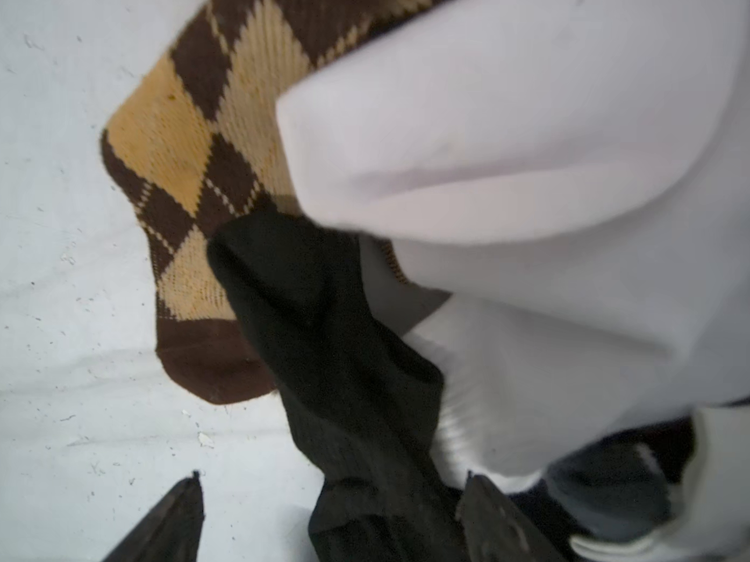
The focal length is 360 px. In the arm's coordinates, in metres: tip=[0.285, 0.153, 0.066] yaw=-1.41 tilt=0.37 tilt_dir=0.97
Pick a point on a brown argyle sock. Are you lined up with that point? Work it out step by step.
Brown argyle sock: at (192, 152)
Spot straight below the gripper: (347, 457)
Error right in the picture ≈ -0.045 m
Error up in the picture ≈ 0.083 m
Picture right, in the arm's axes = (cos(yaw), sin(yaw)) = (cos(-1.41), sin(-1.41)) = (0.160, -0.987)
Picture up, in the arm's axes = (-sin(yaw), cos(yaw)) = (0.987, 0.160)
Move = error right * picture right + error up * picture up = -0.045 * (0.160, -0.987) + 0.083 * (0.987, 0.160) = (0.075, 0.058) m
Target = tip + move = (0.285, 0.153) + (0.075, 0.058) = (0.360, 0.211) m
Length of the move = sqrt(0.075^2 + 0.058^2) = 0.095 m
Lined up (within 0.02 m)? 0.095 >= 0.02, so no
